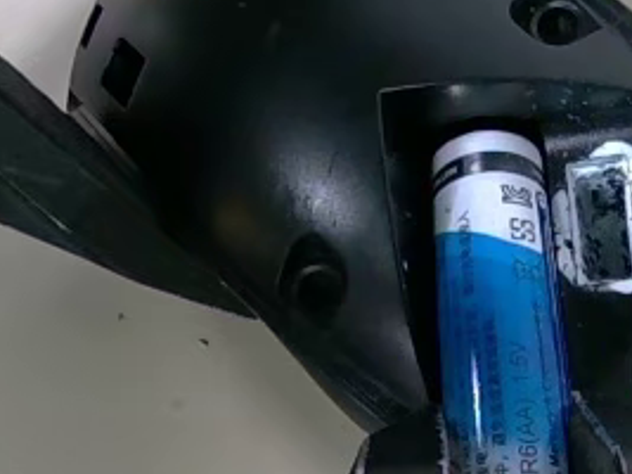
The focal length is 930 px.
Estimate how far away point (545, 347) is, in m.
0.098
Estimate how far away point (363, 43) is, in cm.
11.2
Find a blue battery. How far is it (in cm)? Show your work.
Pixel: (510, 368)
Edges: (439, 351), (562, 343)
Apparent span = √((562 − 439)² + (351 − 343)²) = 123 px
Physical span ≈ 1.3 cm
Distance from the camera = focal length × physical span ÷ apparent span = 930 × 1.3 ÷ 123 = 9.8 cm
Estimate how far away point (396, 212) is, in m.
0.108
